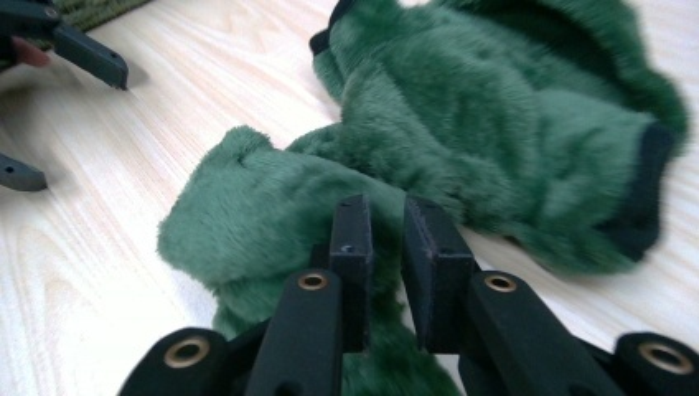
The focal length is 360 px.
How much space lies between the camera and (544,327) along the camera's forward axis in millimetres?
57

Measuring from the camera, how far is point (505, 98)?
13.6cm

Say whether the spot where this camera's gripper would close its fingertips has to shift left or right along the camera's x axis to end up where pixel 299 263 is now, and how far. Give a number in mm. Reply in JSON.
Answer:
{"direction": "left", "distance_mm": 22}

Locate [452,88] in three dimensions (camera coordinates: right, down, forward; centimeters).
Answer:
(4.1, -4.4, 14.3)

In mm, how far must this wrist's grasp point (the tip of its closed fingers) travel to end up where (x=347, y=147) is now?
45

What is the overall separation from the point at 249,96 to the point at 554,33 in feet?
0.576

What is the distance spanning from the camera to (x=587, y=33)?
0.594 feet

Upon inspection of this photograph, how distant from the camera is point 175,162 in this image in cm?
19.6

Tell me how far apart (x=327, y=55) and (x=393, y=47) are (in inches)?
1.84

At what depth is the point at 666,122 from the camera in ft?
0.484

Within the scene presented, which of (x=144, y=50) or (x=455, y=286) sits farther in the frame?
(x=144, y=50)

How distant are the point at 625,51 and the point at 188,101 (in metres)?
0.232

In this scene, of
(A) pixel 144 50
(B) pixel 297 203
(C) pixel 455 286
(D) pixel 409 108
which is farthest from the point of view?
(A) pixel 144 50

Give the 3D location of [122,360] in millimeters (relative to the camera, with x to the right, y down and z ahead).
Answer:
(-90, 65, 142)

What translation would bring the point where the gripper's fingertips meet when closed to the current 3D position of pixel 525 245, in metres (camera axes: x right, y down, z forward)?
(0.058, 0.011, 0.023)

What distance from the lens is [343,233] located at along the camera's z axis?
0.081 metres

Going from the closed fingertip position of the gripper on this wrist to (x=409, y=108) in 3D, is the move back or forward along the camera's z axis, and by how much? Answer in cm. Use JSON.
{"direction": "forward", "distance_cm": 3.6}

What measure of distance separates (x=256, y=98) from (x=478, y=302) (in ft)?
0.617

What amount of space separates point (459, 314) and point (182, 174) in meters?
0.165

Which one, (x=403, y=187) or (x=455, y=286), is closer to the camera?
(x=455, y=286)

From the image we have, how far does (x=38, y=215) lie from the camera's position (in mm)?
188

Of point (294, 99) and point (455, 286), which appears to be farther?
point (294, 99)

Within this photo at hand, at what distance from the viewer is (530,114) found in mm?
133

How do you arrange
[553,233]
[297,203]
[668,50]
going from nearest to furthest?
[297,203]
[553,233]
[668,50]

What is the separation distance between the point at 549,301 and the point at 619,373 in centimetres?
8.9

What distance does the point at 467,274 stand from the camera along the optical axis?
0.073 metres

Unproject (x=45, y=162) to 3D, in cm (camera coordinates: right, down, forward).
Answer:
(-17.9, -2.1, 20.9)
